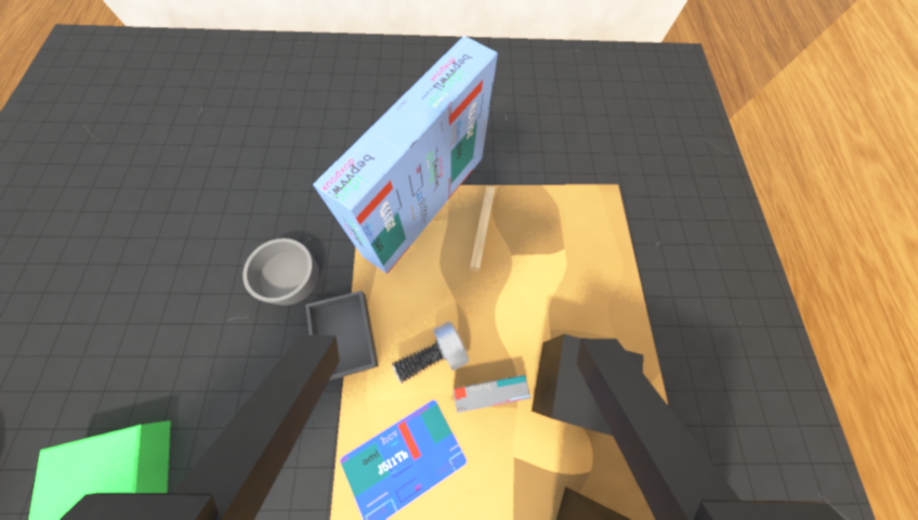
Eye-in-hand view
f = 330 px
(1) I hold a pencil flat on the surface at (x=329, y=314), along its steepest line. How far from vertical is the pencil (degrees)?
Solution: around 90°
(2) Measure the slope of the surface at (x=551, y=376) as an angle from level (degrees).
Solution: around 90°
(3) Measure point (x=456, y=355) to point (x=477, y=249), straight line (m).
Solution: around 0.103 meters
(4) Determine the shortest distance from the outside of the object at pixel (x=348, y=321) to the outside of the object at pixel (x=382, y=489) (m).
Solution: around 0.047 meters
